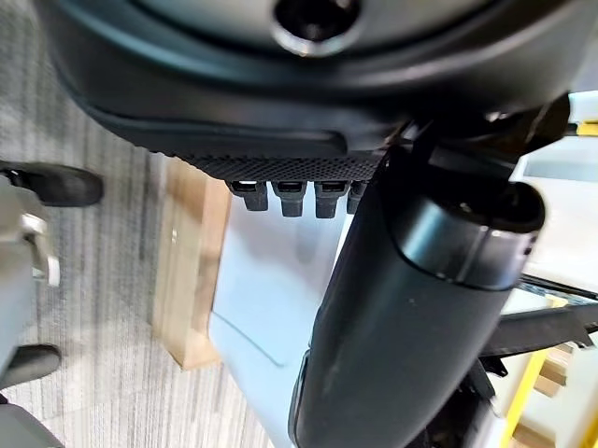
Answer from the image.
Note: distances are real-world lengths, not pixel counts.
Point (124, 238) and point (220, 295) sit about 0.225 m from each other.
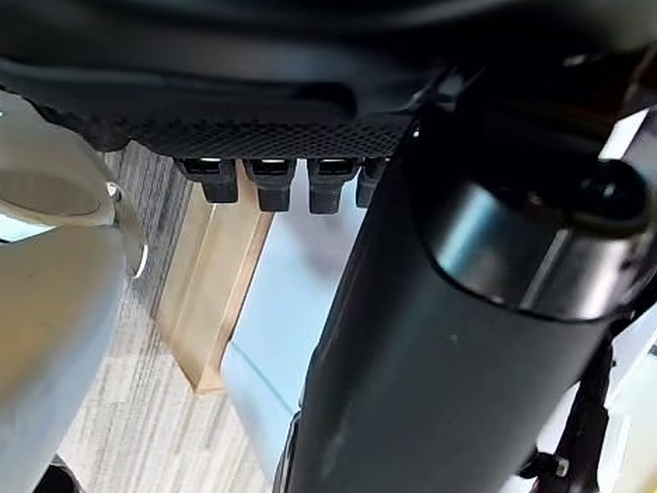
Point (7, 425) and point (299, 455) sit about 0.085 m from each other.
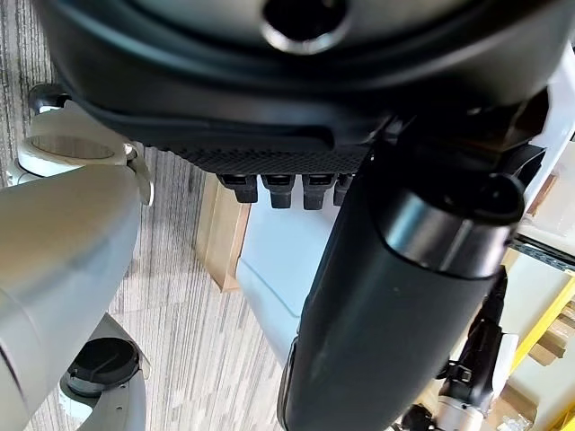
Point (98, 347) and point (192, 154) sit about 0.395 m from each other.
